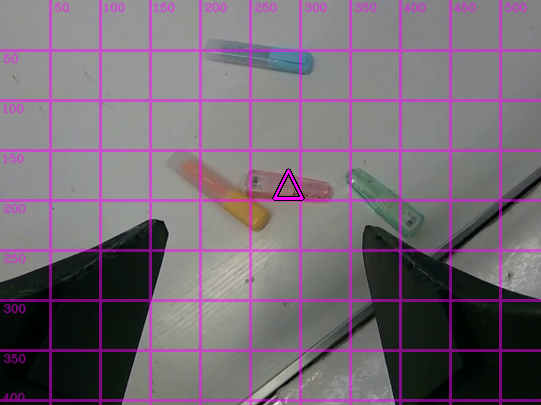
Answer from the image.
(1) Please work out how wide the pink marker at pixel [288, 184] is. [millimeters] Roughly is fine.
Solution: The span of the pink marker at pixel [288, 184] from edge to edge is 25 mm.
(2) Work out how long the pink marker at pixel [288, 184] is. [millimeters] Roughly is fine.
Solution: The length of the pink marker at pixel [288, 184] is about 87 mm.
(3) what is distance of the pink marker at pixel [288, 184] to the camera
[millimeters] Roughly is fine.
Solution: The distance between the lens and the pink marker at pixel [288, 184] is 360 mm.
